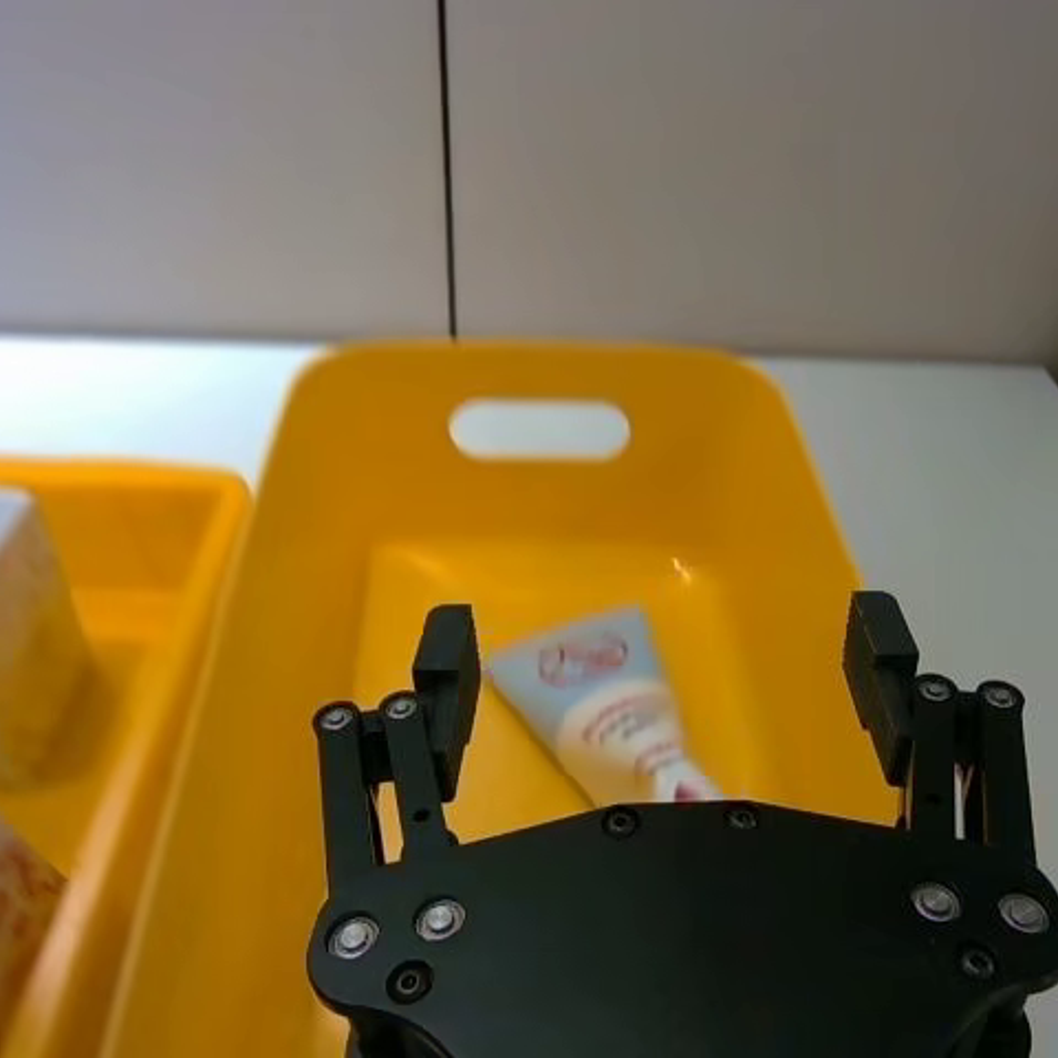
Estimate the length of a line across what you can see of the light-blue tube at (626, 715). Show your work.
Physical size ≈ 5.3 cm
Edge pixels: (547, 748), (671, 697)
Size in pixels = √((671 - 547)² + (748 - 697)²) = 134 px
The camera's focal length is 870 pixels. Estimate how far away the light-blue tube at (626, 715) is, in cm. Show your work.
Depth = focal length · physical size / size in pixels = 870 · 5.3 / 134 = 34.4 cm
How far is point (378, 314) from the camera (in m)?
0.543
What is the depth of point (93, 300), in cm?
51.0
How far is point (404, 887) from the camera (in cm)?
11.2
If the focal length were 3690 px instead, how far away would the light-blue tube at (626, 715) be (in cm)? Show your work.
Depth = focal length · physical size / size in pixels = 3690 · 5.3 / 134 = 145.9 cm
